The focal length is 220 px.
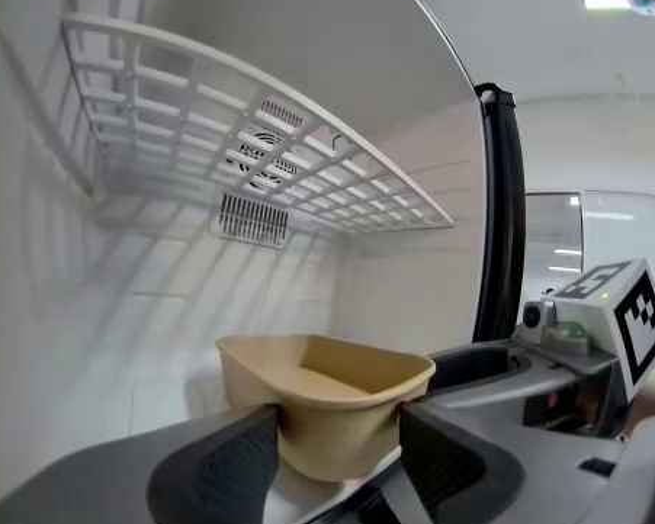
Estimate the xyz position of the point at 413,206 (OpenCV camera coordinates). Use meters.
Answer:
(0.093, -0.062, 0.231)

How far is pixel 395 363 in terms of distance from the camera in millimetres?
129

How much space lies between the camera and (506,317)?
0.210 meters

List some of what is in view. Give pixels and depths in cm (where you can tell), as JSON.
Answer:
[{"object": "vent grille", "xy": [250, 218], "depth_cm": 27.0}, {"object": "container", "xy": [327, 391]}]

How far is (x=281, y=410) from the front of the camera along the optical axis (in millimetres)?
80

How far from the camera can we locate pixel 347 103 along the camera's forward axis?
0.317 m

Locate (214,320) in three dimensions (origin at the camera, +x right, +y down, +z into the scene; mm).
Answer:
(-133, 64, 234)

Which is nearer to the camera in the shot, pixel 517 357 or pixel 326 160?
pixel 517 357

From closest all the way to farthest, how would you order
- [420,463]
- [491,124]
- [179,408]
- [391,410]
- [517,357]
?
[420,463], [391,410], [517,357], [179,408], [491,124]

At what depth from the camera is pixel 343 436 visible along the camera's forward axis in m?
0.069

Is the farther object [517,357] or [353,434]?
[517,357]

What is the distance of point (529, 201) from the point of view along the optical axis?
7.018ft

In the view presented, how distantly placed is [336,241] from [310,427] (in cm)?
30.7

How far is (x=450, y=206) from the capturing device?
0.874ft

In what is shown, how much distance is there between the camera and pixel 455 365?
15.3cm

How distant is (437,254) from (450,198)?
3.11 inches

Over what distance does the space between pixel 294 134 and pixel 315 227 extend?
0.658 ft

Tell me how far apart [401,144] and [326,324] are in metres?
0.322
